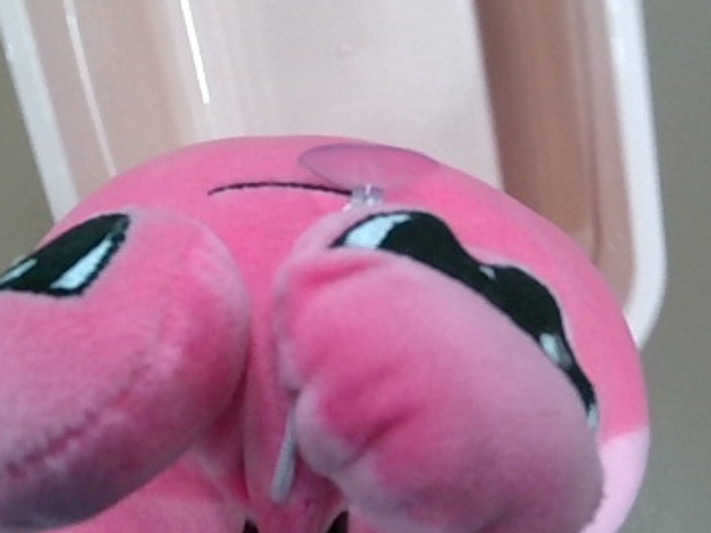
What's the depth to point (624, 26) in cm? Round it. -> 29 centimetres
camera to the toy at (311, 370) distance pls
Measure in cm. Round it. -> 11 centimetres
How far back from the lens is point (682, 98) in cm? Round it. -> 42 centimetres
